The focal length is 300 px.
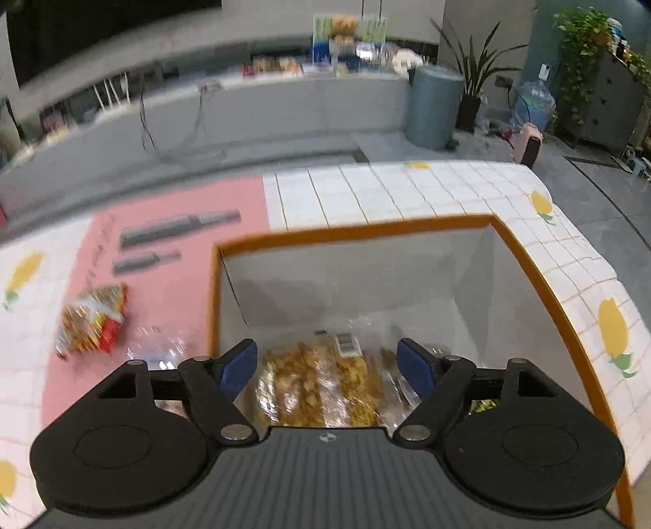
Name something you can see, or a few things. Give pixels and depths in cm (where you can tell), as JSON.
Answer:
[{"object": "pink mat", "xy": [171, 260], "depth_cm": 31.2}, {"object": "box", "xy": [366, 233], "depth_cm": 19.2}, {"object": "clear packet", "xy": [157, 352]}]

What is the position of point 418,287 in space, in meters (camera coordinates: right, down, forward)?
(0.078, 0.012, 0.252)

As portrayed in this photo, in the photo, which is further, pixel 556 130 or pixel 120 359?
pixel 556 130

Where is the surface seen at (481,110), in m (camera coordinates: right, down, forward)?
(0.908, -0.962, 1.447)

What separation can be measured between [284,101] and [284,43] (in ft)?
1.230

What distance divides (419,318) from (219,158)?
1.248 metres

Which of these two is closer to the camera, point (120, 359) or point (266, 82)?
point (120, 359)

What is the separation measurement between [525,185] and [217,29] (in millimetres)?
1437

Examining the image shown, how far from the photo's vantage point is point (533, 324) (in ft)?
0.583

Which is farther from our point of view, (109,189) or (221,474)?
(109,189)

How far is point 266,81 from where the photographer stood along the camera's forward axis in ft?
3.613

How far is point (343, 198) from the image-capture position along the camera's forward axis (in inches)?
15.11

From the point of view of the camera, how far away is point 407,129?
1.342 m

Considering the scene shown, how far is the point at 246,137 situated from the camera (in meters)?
1.271

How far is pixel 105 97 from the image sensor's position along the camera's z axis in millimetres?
1017

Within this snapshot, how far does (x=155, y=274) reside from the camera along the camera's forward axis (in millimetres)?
299

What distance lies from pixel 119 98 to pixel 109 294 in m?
1.446

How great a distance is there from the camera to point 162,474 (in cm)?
4.4
